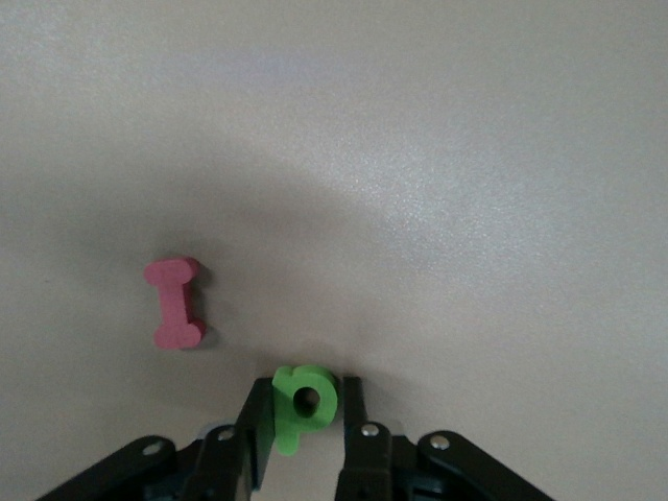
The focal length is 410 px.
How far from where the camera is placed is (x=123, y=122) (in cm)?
14.2

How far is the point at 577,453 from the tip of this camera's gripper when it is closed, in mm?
112

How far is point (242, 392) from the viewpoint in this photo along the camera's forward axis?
0.508 feet

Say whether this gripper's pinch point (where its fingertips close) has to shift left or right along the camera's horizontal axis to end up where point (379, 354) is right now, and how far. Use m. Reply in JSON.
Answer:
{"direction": "right", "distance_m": 0.028}

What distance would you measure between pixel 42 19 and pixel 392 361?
0.175 metres

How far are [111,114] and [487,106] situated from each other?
0.136 meters

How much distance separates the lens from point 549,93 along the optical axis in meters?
0.149

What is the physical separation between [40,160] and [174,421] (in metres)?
0.108

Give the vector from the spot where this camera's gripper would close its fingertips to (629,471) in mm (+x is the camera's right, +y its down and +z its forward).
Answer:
(133, 31, 2)

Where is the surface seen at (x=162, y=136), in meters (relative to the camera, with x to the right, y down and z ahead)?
(-0.062, -0.041, 0.144)

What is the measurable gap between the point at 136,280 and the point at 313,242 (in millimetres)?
67

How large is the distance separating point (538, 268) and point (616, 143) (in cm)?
5.6

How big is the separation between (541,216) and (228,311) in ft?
0.408

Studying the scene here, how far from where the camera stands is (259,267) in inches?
5.91

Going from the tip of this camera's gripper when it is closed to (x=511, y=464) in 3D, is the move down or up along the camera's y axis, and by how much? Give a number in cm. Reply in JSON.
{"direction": "down", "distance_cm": 2.7}

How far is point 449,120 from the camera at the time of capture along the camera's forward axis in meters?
0.148

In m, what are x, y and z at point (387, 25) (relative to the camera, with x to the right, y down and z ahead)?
(0.019, -0.081, 0.144)

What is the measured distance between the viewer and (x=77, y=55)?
139mm

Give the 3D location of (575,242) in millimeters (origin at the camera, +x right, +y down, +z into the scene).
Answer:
(93, -4, 155)

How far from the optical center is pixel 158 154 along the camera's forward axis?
0.473 feet

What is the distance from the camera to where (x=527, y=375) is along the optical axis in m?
0.160

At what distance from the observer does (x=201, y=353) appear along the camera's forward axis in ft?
0.500
